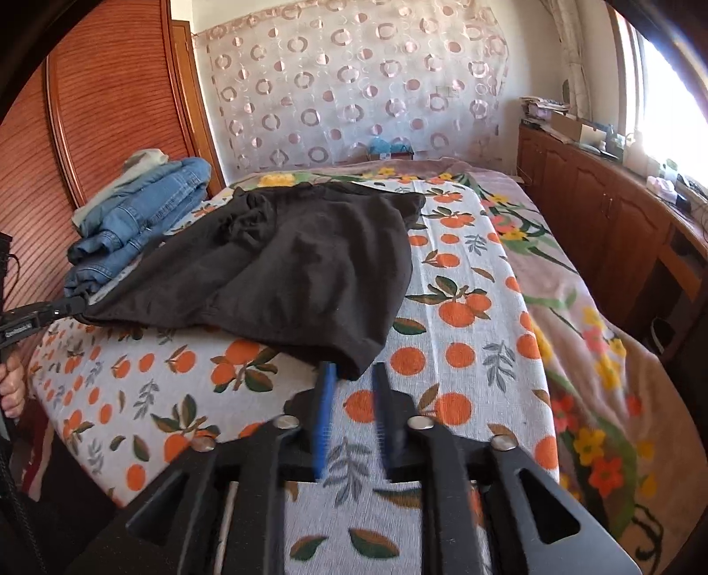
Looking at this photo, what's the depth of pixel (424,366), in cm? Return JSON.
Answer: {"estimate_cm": 16.7}
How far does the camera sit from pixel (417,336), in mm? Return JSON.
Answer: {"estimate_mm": 184}
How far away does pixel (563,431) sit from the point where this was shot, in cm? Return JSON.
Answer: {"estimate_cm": 32.0}
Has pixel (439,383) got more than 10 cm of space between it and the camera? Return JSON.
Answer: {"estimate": true}
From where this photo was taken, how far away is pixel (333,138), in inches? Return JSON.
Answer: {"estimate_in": 71.3}
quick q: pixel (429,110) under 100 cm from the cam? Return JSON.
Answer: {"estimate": false}
